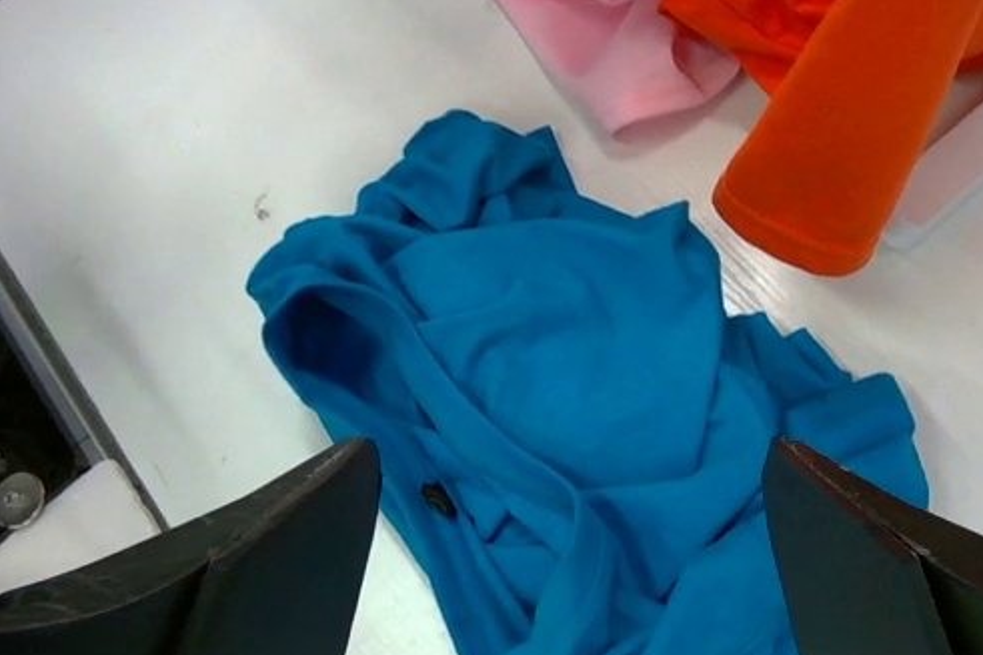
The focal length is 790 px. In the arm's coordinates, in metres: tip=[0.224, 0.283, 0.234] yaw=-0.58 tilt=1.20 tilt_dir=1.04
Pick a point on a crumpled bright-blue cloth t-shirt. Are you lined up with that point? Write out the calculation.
Crumpled bright-blue cloth t-shirt: at (557, 329)
Where the gripper would land if lowered straight down: (631, 545)
Error right in the picture ≈ -0.031 m
Error up in the picture ≈ 0.096 m
Picture right, in the arm's axes = (cos(yaw), sin(yaw)) = (cos(-0.58), sin(-0.58)) = (0.836, -0.548)
Picture up, in the arm's axes = (-sin(yaw), cos(yaw)) = (0.548, 0.836)
Move = error right · picture right + error up · picture up = -0.031 · (0.836, -0.548) + 0.096 · (0.548, 0.836) = (0.027, 0.097) m
Target = tip + move = (0.224, 0.283) + (0.027, 0.097) = (0.251, 0.380) m
Distance to move = √(0.027² + 0.097²) = 0.101 m
Lined up (within 0.02 m)? 0.101 ≥ 0.02, so no
